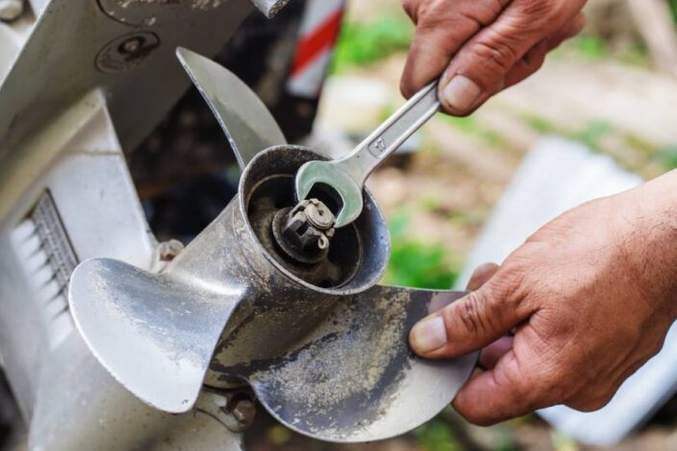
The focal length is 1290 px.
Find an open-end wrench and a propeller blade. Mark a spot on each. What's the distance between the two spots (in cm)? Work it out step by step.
Open-end wrench: at (367, 156), depth ~ 66.7 cm
Propeller blade: at (363, 371), depth ~ 66.8 cm
Difference across the image ~ 11.1 cm
Depth difference = 66.8 - 66.7 = 0.1 cm
Total distance = sqrt(difference across the image**2 + depth difference**2) = sqrt(11.1**2 + 0.1**2) = 11.1 cm
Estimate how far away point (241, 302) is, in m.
0.615
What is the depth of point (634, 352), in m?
0.704
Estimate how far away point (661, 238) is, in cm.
67.5
